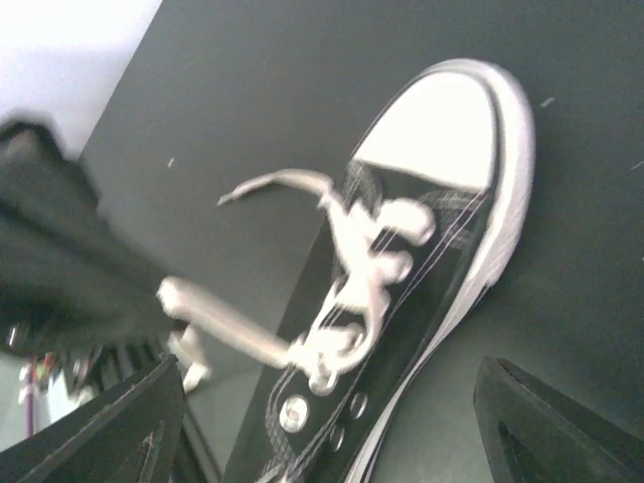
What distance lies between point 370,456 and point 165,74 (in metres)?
0.444

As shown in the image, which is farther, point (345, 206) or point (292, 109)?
point (292, 109)

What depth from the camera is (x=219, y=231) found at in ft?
0.989

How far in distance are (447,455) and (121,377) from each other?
0.278 metres

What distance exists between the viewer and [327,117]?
0.854 feet

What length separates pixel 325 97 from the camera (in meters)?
0.267

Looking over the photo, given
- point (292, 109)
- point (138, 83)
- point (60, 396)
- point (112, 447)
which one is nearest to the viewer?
point (112, 447)

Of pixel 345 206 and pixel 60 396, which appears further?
pixel 60 396

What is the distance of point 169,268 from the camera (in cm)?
33.3

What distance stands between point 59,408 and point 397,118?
416 mm

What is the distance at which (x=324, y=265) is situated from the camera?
191mm

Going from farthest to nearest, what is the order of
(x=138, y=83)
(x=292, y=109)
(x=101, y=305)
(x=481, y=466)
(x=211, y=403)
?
(x=138, y=83), (x=292, y=109), (x=211, y=403), (x=481, y=466), (x=101, y=305)

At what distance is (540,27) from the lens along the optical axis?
0.186 metres

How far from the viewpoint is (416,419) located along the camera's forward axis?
17.4 centimetres

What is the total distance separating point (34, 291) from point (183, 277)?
0.638 ft

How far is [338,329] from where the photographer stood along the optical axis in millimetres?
146

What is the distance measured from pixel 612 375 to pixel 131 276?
168mm

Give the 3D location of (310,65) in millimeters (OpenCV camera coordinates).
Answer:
(-5, -129, 287)

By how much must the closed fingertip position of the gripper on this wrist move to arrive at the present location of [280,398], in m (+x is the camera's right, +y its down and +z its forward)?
(-0.017, 0.025, 0.051)

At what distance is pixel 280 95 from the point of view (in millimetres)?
300

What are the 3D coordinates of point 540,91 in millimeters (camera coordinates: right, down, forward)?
(102, -69, 178)

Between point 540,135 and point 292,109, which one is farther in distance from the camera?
point 292,109

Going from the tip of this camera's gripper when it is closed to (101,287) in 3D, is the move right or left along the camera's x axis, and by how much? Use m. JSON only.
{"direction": "left", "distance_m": 0.071}

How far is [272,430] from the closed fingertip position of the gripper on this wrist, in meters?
0.067

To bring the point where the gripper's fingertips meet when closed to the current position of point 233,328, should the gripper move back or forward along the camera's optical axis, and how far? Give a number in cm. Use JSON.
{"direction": "forward", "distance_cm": 4.5}

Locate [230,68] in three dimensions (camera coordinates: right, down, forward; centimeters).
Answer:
(-8.0, -15.9, 35.8)

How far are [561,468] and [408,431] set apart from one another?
12.3cm
